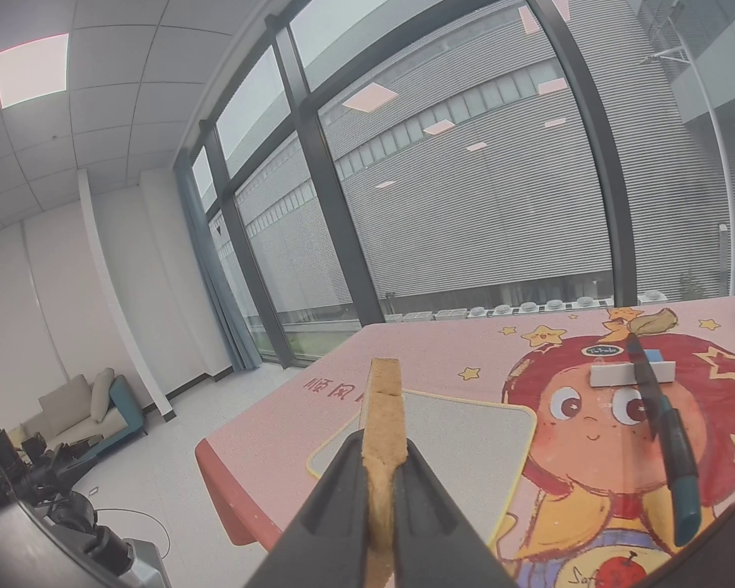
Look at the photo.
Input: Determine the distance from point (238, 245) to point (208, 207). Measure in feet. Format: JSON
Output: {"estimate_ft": 2.7}
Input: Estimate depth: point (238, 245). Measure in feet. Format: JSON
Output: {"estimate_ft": 8.5}
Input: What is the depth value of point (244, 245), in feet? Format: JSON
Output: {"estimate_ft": 8.5}
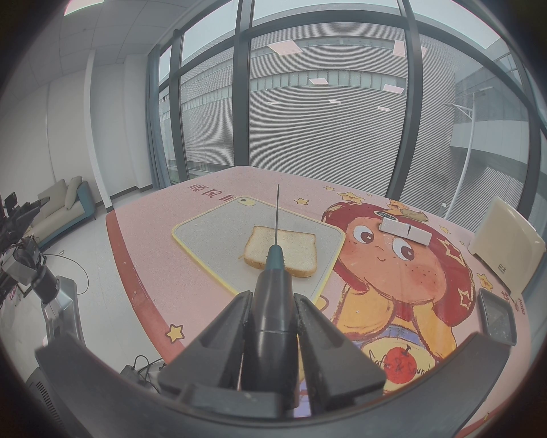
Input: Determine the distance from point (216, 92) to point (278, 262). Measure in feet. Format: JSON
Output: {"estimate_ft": 7.0}
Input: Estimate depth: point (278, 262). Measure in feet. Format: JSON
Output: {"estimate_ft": 0.3}
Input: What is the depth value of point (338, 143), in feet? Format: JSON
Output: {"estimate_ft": 3.5}
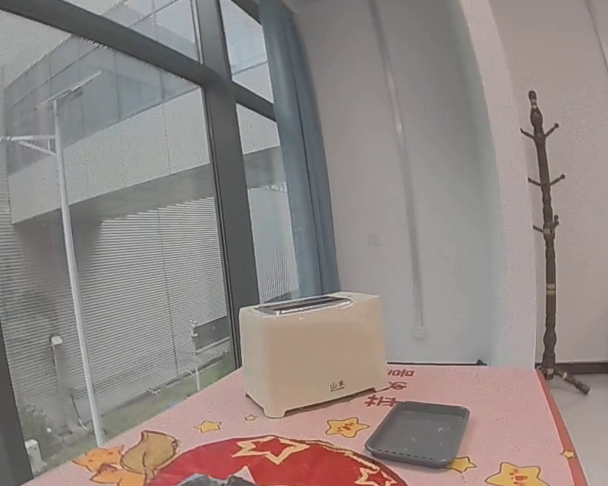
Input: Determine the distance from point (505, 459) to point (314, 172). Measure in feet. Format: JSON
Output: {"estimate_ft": 8.3}
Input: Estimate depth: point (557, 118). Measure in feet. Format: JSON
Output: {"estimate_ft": 7.7}
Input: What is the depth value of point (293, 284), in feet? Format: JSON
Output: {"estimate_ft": 9.2}
